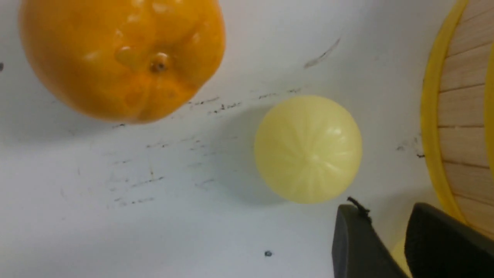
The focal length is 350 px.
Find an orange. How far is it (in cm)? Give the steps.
Position in the image: (124, 55)
Endpoints: (29, 61), (220, 61)
Size in pixels = 220 − 29 = 191 px
Physical size ≈ 7.1 cm
Distance from the camera = focal length × physical size / size in pixels = 350 × 7.1 / 191 = 13.0 cm
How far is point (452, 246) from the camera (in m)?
0.094
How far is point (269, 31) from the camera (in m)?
0.197
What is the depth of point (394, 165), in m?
0.201
